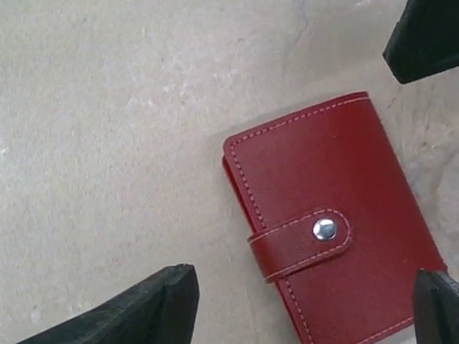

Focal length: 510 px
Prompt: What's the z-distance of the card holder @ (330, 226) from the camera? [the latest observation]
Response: 20.7 cm

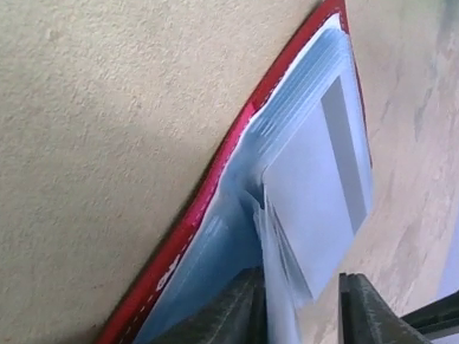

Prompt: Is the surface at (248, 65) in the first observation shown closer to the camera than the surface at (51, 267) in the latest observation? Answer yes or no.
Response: no

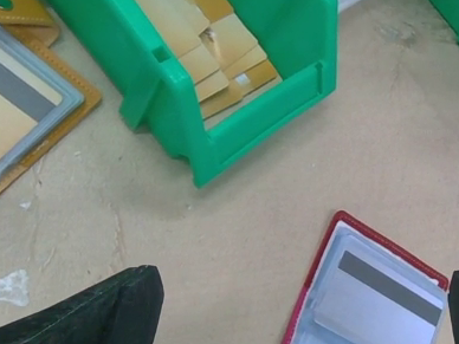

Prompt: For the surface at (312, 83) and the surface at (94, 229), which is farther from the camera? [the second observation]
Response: the surface at (312, 83)

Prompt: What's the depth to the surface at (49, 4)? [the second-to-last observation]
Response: 9.9 cm

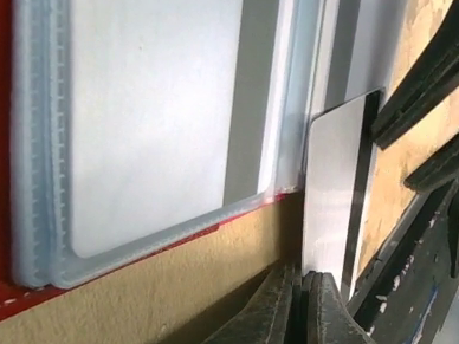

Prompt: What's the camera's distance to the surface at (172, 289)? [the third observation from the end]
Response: 14.1 cm

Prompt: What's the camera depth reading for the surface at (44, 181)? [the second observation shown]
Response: 10.6 cm

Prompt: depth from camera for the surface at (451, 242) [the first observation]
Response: 23.4 cm

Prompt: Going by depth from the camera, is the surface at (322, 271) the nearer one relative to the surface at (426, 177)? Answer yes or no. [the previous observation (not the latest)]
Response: yes

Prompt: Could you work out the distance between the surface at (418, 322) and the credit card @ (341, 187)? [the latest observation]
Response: 20.7 cm

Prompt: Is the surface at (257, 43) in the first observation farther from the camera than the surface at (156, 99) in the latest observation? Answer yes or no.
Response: yes

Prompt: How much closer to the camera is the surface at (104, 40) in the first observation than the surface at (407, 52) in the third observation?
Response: 16.6 cm

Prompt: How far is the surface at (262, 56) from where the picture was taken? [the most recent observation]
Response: 10.5 cm

